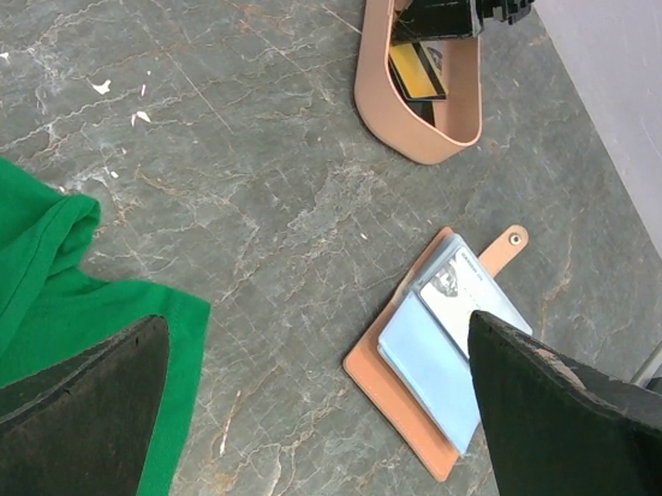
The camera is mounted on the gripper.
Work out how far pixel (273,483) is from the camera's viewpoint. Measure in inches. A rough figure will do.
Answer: 10 in.
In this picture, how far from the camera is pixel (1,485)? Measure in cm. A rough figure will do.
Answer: 7 cm.
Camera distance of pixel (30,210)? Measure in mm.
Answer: 227 mm.
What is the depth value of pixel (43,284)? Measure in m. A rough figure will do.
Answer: 0.22 m.
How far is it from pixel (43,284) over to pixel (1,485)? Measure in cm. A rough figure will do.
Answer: 17 cm.
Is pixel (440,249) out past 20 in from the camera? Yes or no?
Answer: No.
